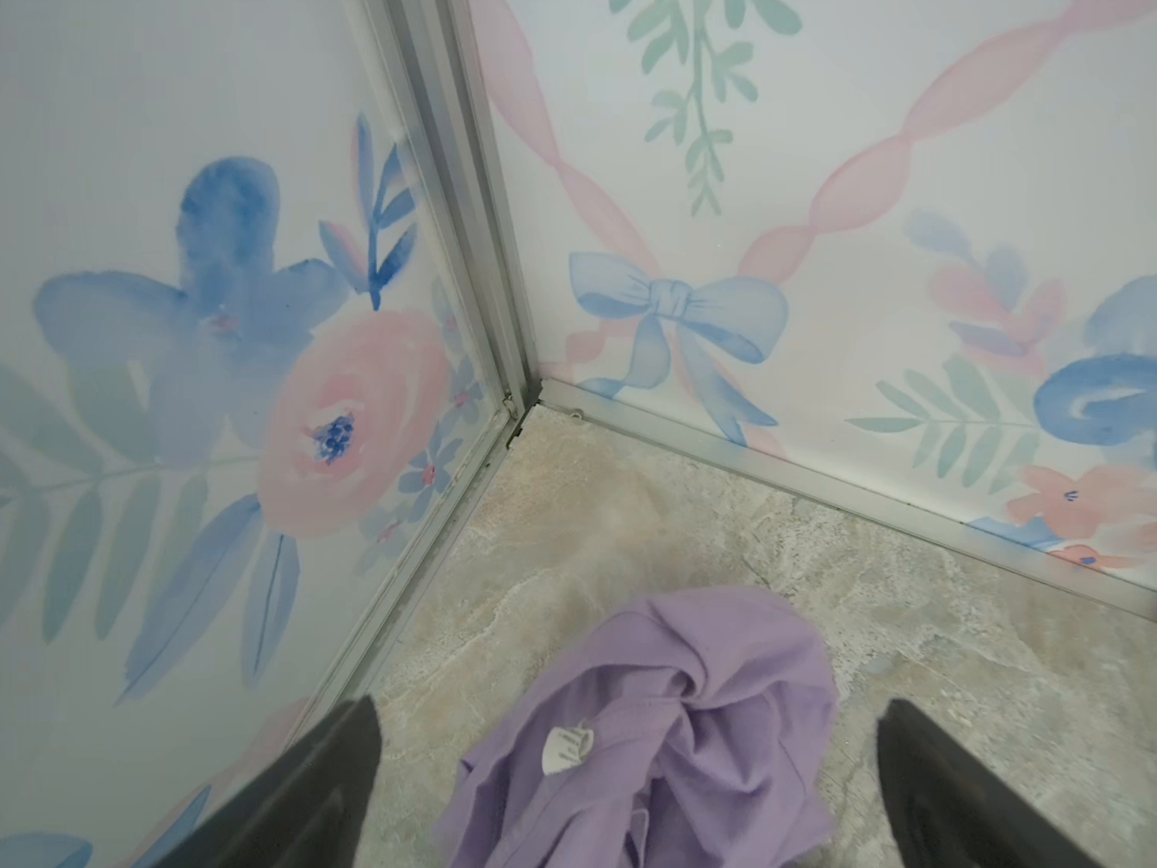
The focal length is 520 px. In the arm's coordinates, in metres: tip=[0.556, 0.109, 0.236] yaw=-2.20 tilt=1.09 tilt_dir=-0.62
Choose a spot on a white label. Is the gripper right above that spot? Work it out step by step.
White label: at (568, 745)
Going straight down, the gripper lands at: (623, 778)
Error right in the image ≈ -0.020 m
Error up in the image ≈ 0.010 m
Image right, in the arm's axes = (cos(yaw), sin(yaw)) = (cos(-2.20), sin(-2.20)) = (-0.589, -0.808)
Image up, in the arm's axes = (-sin(yaw), cos(yaw)) = (0.808, -0.589)
Move = error right × image right + error up × image up = -0.020 × (-0.589, -0.808) + 0.010 × (0.808, -0.589) = (0.020, 0.010) m
Goal = tip + move = (0.556, 0.109) + (0.020, 0.010) = (0.576, 0.119) m
Length of the move = √(0.020² + 0.010²) = 0.022 m
Lined up (within 0.02 m)? 0.022 ≥ 0.02, so no
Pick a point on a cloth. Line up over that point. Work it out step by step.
Cloth: at (696, 680)
Going straight down, the gripper lands at: (623, 778)
Error right in the image ≈ 0.028 m
Error up in the image ≈ 0.030 m
Image right, in the arm's axes = (cos(yaw), sin(yaw)) = (cos(-2.20), sin(-2.20)) = (-0.589, -0.808)
Image up, in the arm's axes = (-sin(yaw), cos(yaw)) = (0.808, -0.589)
Move = error right × image right + error up × image up = 0.028 × (-0.589, -0.808) + 0.030 × (0.808, -0.589) = (0.008, -0.040) m
Goal = tip + move = (0.556, 0.109) + (0.008, -0.040) = (0.564, 0.069) m
Length of the move = √(0.008² + (-0.040)²) = 0.041 m
Lined up already (within 0.02 m)? 0.041 ≥ 0.02, so no
